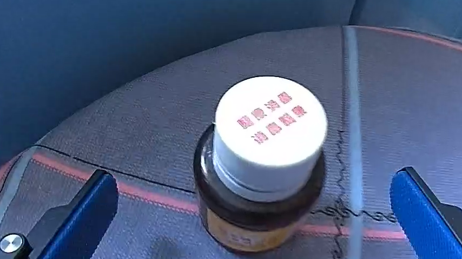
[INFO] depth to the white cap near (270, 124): 0.090 m
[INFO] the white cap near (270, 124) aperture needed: 0.029 m
